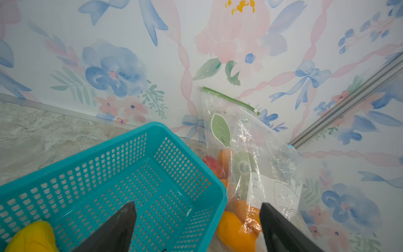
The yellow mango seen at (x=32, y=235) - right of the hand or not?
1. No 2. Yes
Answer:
1
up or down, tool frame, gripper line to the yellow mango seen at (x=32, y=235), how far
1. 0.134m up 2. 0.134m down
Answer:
2
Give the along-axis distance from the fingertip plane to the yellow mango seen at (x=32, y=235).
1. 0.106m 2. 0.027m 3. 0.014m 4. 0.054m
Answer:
4
